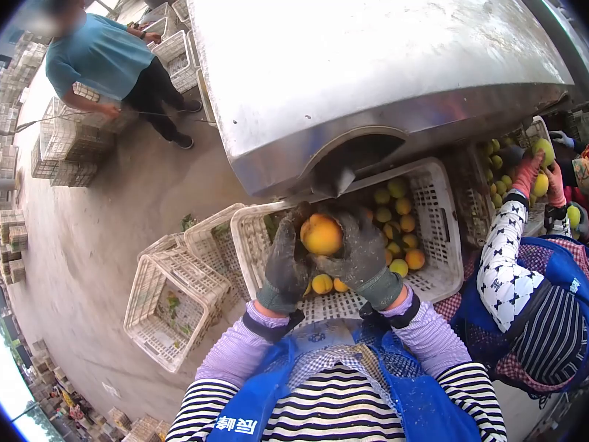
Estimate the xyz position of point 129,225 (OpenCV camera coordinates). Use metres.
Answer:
(-1.531, 0.047, 1.679)

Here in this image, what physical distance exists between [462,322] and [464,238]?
378 millimetres

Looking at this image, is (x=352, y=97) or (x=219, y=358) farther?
(x=219, y=358)

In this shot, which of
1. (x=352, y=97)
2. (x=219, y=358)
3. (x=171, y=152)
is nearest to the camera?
(x=352, y=97)

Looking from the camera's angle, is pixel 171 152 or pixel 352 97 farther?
pixel 171 152

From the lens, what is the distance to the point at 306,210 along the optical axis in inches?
13.39

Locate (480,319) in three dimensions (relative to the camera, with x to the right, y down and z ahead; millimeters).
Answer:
(392, 208, 320)

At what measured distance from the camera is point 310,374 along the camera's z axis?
0.735 ft

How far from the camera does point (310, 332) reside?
41.2 cm

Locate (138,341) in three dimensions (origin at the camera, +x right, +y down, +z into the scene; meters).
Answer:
(-0.798, 0.624, 0.831)

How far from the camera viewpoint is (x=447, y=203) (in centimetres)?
46.0

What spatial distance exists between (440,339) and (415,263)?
0.38m

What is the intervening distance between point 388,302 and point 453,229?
32.4 cm

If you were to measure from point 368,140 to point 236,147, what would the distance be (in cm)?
27.6

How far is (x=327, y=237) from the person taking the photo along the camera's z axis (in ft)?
1.02

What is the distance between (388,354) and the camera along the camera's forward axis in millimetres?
272

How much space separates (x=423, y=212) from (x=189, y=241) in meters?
1.01

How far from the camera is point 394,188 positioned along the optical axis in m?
0.68

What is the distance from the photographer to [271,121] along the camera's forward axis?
0.19 metres

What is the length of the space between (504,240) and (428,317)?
226 millimetres

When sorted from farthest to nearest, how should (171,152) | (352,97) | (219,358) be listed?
1. (171,152)
2. (219,358)
3. (352,97)

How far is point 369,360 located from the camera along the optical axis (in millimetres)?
247
